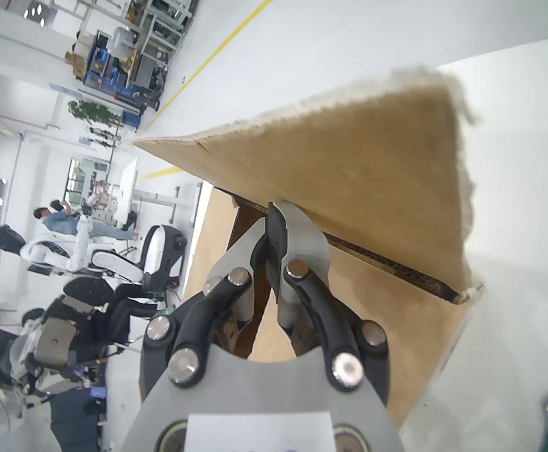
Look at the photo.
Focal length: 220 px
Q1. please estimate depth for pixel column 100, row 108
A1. 424.2 centimeters

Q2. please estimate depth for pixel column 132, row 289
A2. 214.3 centimeters

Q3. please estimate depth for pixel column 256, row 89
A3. 169.8 centimeters

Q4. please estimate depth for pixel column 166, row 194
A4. 289.2 centimeters

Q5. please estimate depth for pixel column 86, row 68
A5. 354.0 centimeters

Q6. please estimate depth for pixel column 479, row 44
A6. 68.1 centimeters

